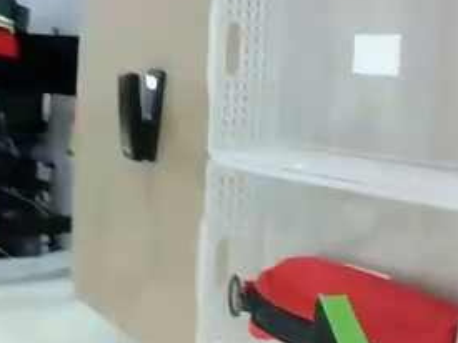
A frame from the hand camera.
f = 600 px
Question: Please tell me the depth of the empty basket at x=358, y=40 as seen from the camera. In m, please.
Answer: 0.516

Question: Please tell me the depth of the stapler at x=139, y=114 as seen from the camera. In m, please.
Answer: 0.763

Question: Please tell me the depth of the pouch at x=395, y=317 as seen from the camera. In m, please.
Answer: 0.410

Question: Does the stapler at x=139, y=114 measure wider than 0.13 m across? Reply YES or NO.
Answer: NO

